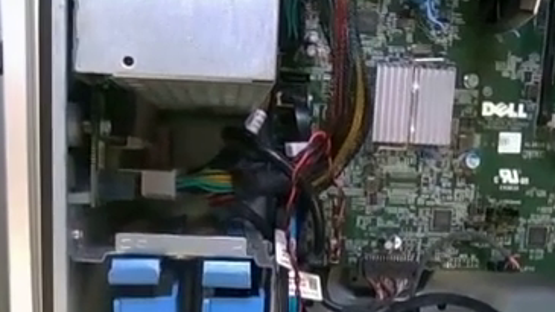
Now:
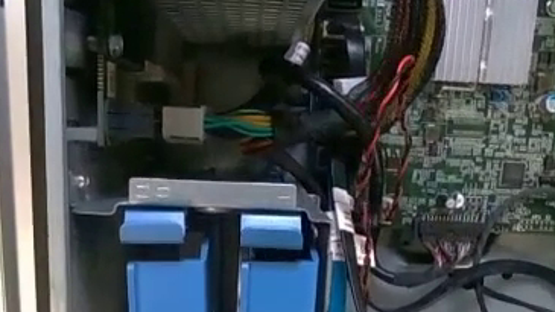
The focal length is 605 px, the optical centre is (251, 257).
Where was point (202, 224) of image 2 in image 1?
[173, 268]
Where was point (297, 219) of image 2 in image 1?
[247, 265]
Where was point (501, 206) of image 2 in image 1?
[432, 246]
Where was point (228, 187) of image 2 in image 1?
[193, 240]
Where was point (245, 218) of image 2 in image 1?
[206, 264]
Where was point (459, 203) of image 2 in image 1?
[397, 244]
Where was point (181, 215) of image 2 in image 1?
[156, 262]
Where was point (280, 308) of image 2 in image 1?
out of view
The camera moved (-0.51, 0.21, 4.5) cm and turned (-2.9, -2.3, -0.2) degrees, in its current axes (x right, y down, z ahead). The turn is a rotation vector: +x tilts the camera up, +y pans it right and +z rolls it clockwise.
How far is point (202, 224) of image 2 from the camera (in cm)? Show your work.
In image 1: (173, 268)
Lens distortion: small
With the camera's turn undone = (173, 268) rotated by (2.9, 2.3, 0.2) degrees = (198, 237)
Shift in y = 237 − 224 = 13 px
Pixels from centre = 237 − 257 = -20 px
Depth = (focal length × move down − pixels from centre × move ahead) / shift = (605 × 0.21 − (-20) × 4.5) / 13 = (127.05 − (-90)) / 13 = 217.05 / 13 = 16.7 cm
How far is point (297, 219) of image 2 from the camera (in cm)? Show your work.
In image 1: (247, 265)
Lens distortion: small
With the camera's turn undone = (247, 265) rotated by (2.9, 2.3, 0.2) degrees = (271, 234)
Shift in x = 271 − 297 = -26 px
Pixels from centre = 271 − 251 = 20 px
Depth = (focal length × move right − pixels from centre × move ahead) / shift = (605 × (-0.51) − 20 × 4.5) / (-26) = (-308.55 − 90) / (-26) = -398.55 / (-26) = 15.3 cm
